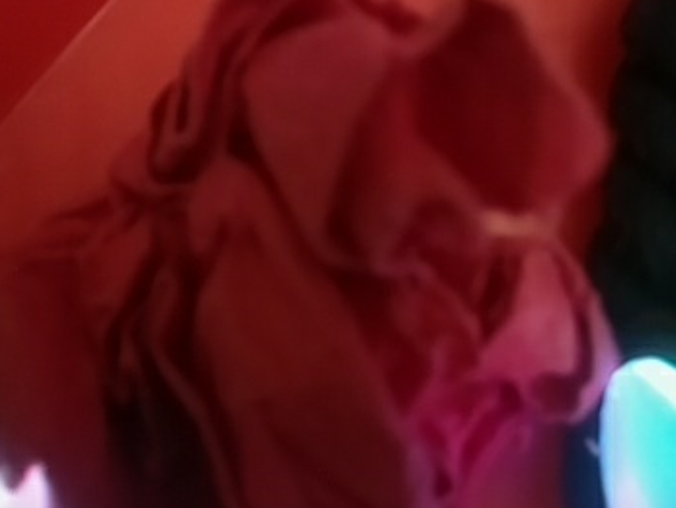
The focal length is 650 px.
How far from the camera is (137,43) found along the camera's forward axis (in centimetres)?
8.0

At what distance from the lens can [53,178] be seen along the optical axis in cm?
7.8

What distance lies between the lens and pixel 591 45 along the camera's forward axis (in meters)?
0.078

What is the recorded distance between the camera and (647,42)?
70 millimetres

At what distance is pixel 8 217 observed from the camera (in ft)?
0.255

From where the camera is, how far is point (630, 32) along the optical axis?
0.072 m

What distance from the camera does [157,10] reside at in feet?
0.262

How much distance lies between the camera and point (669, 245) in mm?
65
